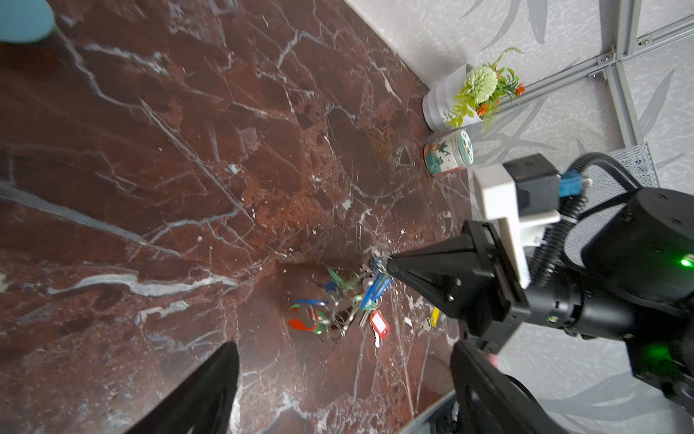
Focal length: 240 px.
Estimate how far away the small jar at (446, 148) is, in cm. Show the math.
Actual span: about 7.7 cm
Edge pixels: (442, 137), (454, 170)
Apparent span = sqrt((454 - 442)^2 + (170 - 137)^2) = 35 px
Distance = focal length * actual span / apparent span = 240 * 7.7 / 35 = 52.8 cm
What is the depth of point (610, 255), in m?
0.181
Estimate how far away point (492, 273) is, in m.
0.199
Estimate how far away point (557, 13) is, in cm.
54.1
